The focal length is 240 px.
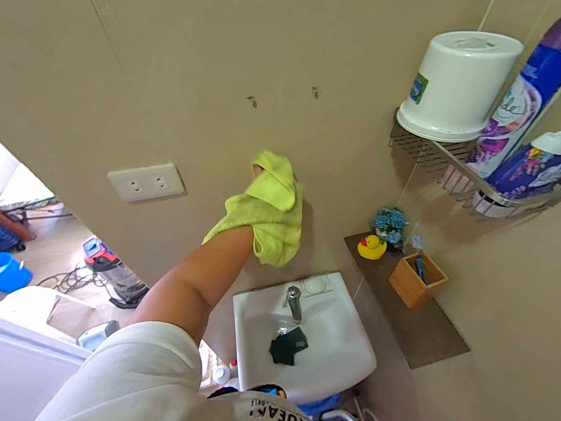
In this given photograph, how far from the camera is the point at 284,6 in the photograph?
1.337 feet

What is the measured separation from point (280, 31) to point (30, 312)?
1788 millimetres

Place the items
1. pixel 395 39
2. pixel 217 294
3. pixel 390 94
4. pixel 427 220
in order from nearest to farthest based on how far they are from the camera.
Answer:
pixel 217 294 < pixel 395 39 < pixel 390 94 < pixel 427 220

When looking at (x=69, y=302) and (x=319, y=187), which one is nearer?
(x=319, y=187)

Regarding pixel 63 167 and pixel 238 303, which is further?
pixel 238 303

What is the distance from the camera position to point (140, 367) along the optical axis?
0.656 feet

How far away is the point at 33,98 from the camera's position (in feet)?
1.160

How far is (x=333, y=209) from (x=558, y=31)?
541mm

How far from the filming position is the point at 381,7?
43.6 centimetres

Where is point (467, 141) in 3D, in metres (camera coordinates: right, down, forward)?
(0.306, -0.112, 0.391)

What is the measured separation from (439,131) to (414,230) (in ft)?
1.142

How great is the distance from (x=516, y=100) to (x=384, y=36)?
0.264m

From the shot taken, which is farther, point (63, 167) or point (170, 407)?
point (63, 167)

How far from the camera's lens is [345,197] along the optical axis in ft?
2.396

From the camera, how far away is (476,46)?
0.338 meters

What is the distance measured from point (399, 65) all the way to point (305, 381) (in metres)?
0.927

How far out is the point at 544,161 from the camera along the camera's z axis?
28.5 centimetres

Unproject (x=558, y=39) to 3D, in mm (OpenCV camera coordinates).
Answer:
(320, -197, 275)

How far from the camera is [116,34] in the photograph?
0.313 metres

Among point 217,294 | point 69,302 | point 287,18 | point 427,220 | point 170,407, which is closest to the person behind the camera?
point 170,407

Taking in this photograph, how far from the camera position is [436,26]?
43.7 cm

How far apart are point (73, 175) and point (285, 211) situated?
406 millimetres

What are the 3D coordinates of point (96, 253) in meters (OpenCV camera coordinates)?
(-1.068, 0.250, 1.388)
